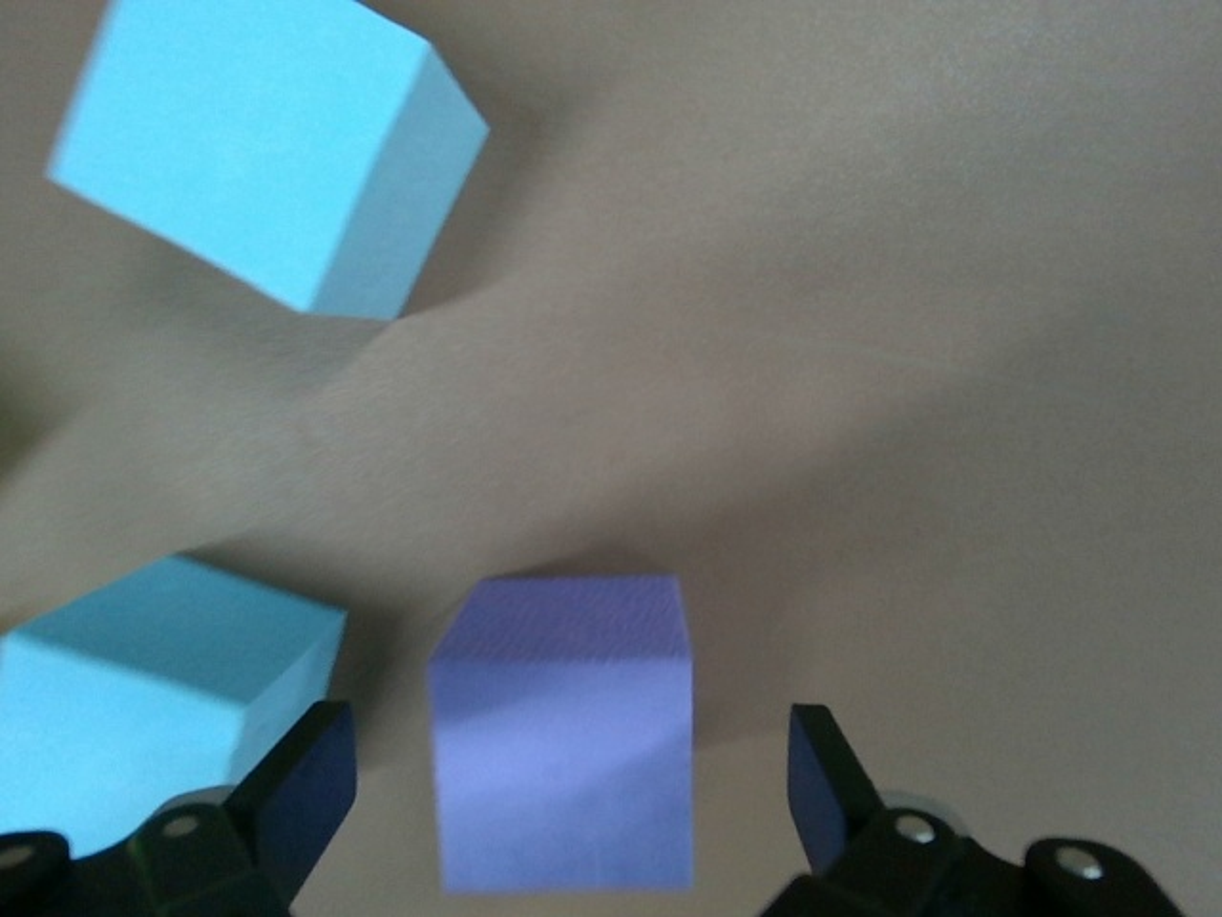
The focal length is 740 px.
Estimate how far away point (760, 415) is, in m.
0.21
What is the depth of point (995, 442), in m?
0.22
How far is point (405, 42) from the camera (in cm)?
14.6
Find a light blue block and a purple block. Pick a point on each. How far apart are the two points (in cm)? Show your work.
Light blue block: pixel (294, 142), depth ≈ 14.9 cm
Purple block: pixel (558, 677), depth ≈ 16.6 cm
Offset across the image ≈ 12.4 cm
Depth offset = 16.6 - 14.9 = 1.7 cm
Distance = √(offset across the image² + depth offset²) = √(12.4² + 1.7²) = 12.5 cm
